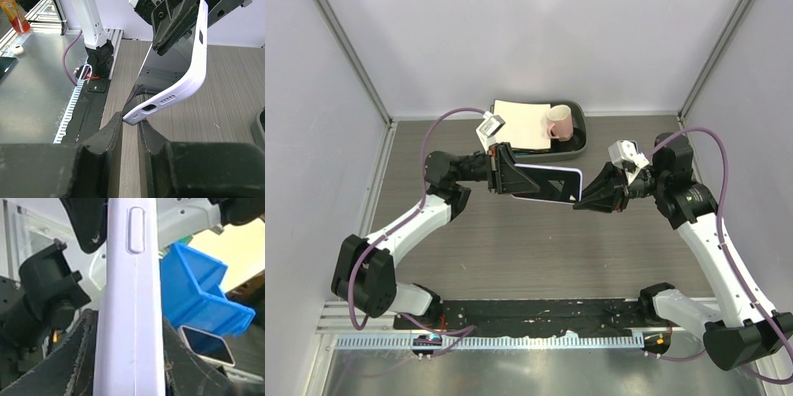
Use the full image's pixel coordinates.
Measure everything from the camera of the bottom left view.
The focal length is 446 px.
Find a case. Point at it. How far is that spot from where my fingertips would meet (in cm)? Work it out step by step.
Where the fingertips would meet: at (126, 318), depth ~ 14.9 cm
Case: at (133, 263), depth ~ 10.1 cm
Forward = object depth - fingertip depth = 10.1 - 14.9 = -4.8 cm
Right of the fingertips ~ 0.3 cm
Down from the fingertips ~ -1.8 cm
Straight-line distance = sqrt(forward**2 + right**2 + down**2) = sqrt((-4.8)**2 + 0.3**2 + (-1.8)**2) = 5.1 cm
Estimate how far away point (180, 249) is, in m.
0.93
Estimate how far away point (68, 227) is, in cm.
92.1
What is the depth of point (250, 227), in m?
2.24
